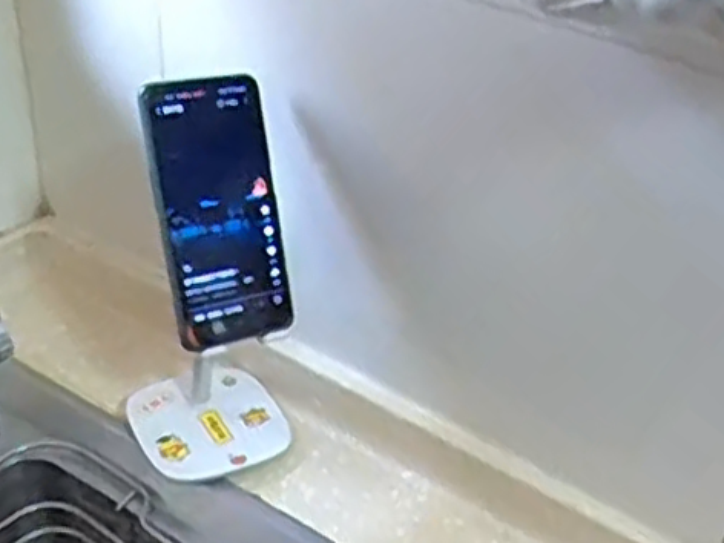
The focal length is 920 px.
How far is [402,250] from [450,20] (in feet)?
0.555

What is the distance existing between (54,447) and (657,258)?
44.9cm

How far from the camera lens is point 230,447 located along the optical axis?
0.663 m

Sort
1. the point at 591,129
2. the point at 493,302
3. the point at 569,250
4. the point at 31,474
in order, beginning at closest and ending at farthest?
the point at 591,129
the point at 569,250
the point at 493,302
the point at 31,474

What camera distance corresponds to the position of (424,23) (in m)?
0.511

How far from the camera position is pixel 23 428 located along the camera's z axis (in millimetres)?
699

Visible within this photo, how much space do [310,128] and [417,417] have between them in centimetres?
21.4

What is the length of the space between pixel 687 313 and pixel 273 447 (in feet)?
1.001

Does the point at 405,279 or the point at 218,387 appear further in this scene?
the point at 218,387

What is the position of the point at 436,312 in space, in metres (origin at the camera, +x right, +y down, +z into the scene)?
(0.050, 0.028, 0.623)

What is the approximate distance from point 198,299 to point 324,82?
0.157 m

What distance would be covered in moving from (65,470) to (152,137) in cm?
27.3

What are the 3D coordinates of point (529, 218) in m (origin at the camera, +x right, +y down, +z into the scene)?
(0.099, -0.031, 0.542)

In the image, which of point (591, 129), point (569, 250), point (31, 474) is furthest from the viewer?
point (31, 474)

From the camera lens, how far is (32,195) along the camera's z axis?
2.663 feet

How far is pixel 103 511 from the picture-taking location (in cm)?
67.0

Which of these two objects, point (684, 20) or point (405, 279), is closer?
point (684, 20)

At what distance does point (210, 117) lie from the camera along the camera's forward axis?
22.53 inches

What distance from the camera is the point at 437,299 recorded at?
2.032 feet

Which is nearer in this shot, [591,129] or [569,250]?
[591,129]

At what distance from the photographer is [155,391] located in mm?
697

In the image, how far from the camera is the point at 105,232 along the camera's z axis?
0.807 metres

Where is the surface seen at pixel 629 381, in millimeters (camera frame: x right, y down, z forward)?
(165, 67, 563)
